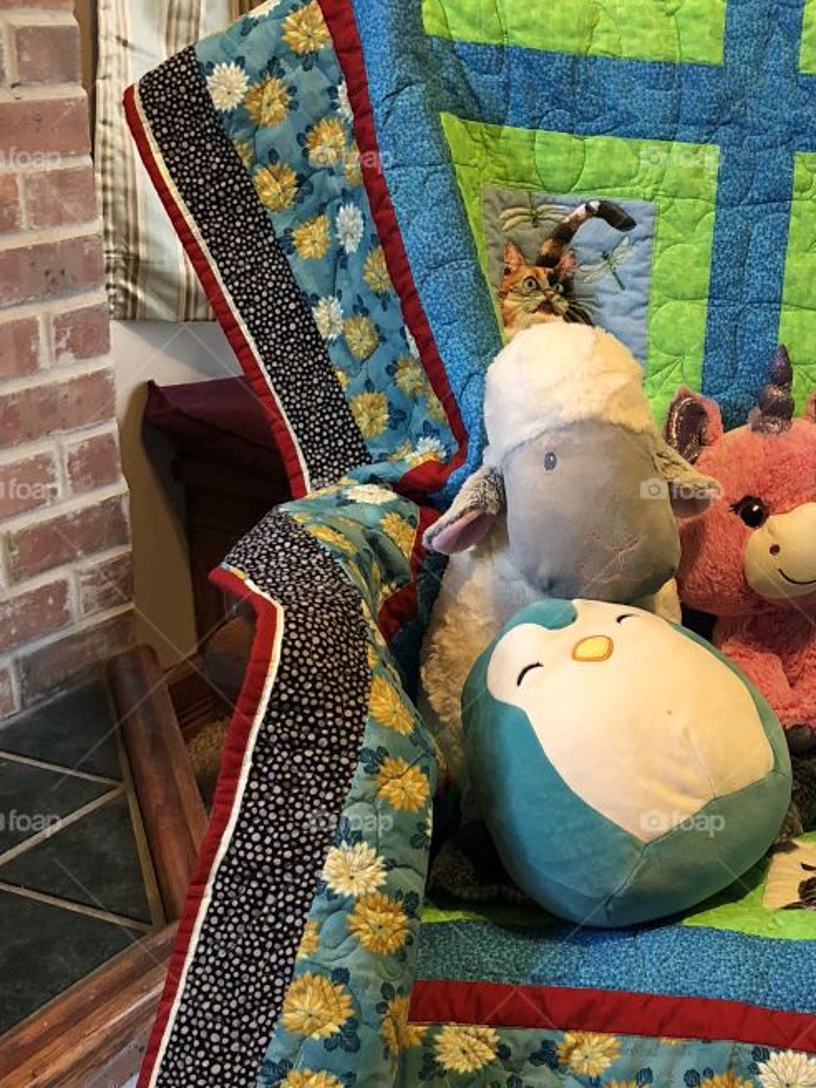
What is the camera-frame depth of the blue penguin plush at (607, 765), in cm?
116.7
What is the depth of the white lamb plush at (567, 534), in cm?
128.1
